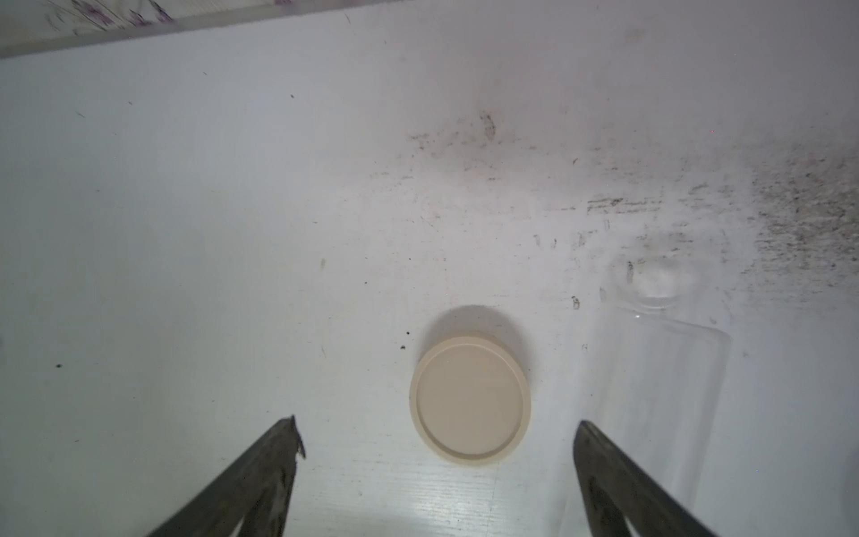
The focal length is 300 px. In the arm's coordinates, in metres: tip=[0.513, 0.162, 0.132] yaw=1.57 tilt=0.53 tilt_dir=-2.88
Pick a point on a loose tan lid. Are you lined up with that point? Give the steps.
Loose tan lid: pixel (469, 399)
Where the gripper would land: (458, 356)
Offset right in the image ≈ 0.007 m
Offset up in the image ≈ -0.026 m
Image right, in the arm's axes = (cos(yaw), sin(yaw)) = (cos(1.57), sin(1.57)) = (0.001, 1.000)
Image up, in the arm's axes = (-sin(yaw), cos(yaw)) = (-1.000, 0.001)
Move = offset right × image right + offset up × image up = 0.007 × (0.001, 1.000) + (-0.026) × (-1.000, 0.001) = (0.026, 0.007) m
New position = tip + move = (0.513, 0.162) + (0.026, 0.007) = (0.539, 0.169) m
Distance to move = √(0.026² + 0.007²) = 0.027 m
Lined up (within 0.02 m)? 0.027 ≥ 0.02, so no
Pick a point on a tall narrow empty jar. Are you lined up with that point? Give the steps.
Tall narrow empty jar: pixel (661, 372)
Where the gripper would land: (458, 356)
Offset right in the image ≈ 0.131 m
Offset up in the image ≈ -0.007 m
Image right, in the arm's axes = (cos(yaw), sin(yaw)) = (cos(1.57), sin(1.57)) = (0.001, 1.000)
Image up, in the arm's axes = (-sin(yaw), cos(yaw)) = (-1.000, 0.001)
Move = offset right × image right + offset up × image up = 0.131 × (0.001, 1.000) + (-0.007) × (-1.000, 0.001) = (0.007, 0.131) m
New position = tip + move = (0.513, 0.162) + (0.007, 0.131) = (0.520, 0.293) m
Distance to move = √(0.007² + 0.131²) = 0.131 m
Lined up (within 0.02 m)? 0.131 ≥ 0.02, so no
